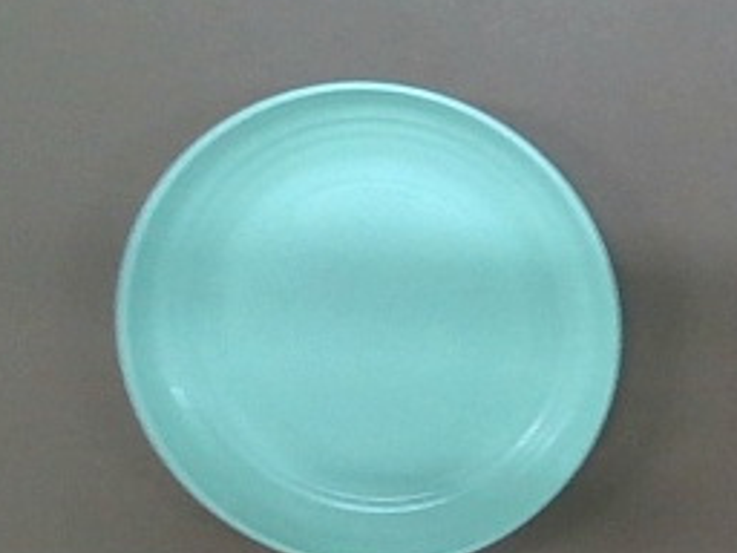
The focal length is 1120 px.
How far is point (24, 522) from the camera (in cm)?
48.8
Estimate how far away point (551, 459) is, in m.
0.456
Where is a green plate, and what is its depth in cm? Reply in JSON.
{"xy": [372, 289], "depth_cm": 45.6}
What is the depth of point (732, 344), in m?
0.466
